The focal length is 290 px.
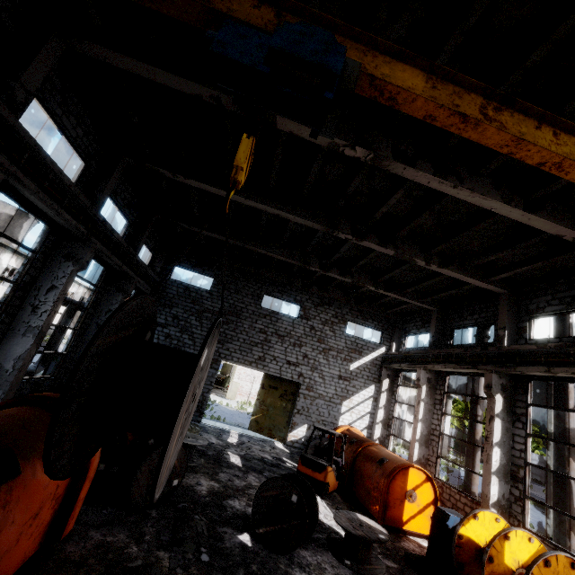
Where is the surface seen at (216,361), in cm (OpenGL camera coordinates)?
(-456, -479, -1859)

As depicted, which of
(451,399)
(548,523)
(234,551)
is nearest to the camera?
(234,551)

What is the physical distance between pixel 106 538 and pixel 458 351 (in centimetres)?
1450

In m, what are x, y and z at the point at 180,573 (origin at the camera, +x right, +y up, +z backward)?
(-2.06, -5.49, -5.51)

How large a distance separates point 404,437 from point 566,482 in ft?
100

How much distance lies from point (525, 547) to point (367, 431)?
1301 centimetres

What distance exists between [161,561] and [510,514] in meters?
11.8

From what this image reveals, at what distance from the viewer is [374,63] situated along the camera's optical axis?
4.14m

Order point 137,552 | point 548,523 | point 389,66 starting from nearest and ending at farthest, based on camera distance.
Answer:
point 389,66, point 137,552, point 548,523

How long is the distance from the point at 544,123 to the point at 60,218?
1133 centimetres

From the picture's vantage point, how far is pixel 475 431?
14.0 m

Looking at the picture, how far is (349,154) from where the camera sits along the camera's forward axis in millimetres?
7938

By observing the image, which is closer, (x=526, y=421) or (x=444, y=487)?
(x=526, y=421)

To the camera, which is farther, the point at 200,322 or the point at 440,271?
the point at 200,322

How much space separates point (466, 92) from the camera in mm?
4363

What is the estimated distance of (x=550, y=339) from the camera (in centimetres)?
1092

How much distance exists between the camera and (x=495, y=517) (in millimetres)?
7715

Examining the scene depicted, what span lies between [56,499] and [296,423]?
49.7ft

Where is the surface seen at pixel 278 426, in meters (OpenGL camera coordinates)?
(-0.56, -9.14, -18.94)

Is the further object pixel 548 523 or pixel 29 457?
pixel 548 523

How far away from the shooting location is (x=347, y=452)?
14.2 meters

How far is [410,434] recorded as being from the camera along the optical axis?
37.4 meters

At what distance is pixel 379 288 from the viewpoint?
661 inches
